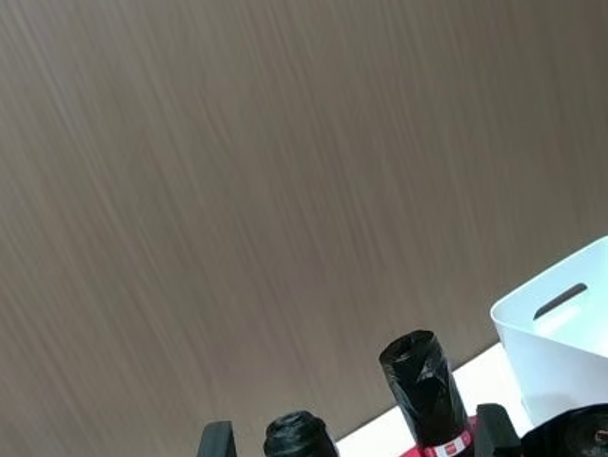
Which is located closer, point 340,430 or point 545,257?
point 340,430

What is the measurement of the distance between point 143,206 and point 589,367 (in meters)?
0.372

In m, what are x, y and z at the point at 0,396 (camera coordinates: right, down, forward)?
(-0.241, 0.134, 0.478)

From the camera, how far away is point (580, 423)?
277mm

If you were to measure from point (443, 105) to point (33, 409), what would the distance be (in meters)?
0.473

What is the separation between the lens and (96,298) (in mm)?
499

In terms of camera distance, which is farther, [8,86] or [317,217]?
[317,217]

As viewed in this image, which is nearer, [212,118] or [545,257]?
[212,118]

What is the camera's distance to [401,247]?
61.0 centimetres

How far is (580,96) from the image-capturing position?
2.238 feet

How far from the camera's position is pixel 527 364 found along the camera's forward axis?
1.571 ft

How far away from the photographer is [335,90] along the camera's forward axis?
22.13 inches

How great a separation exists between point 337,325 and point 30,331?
0.903 feet

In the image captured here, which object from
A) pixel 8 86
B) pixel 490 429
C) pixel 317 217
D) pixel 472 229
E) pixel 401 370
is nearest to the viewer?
pixel 490 429

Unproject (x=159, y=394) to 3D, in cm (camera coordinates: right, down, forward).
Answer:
(-12.7, 14.7, 52.8)

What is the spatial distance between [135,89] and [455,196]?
34.0 centimetres

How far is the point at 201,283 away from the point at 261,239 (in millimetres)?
67

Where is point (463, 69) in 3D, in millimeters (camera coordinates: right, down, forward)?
(167, -166, 614)

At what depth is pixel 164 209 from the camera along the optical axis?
1.681 ft

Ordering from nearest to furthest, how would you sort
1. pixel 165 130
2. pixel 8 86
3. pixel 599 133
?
pixel 8 86 < pixel 165 130 < pixel 599 133

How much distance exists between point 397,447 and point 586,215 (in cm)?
37.0

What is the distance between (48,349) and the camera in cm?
48.8

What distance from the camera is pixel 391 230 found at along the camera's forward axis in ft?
1.978
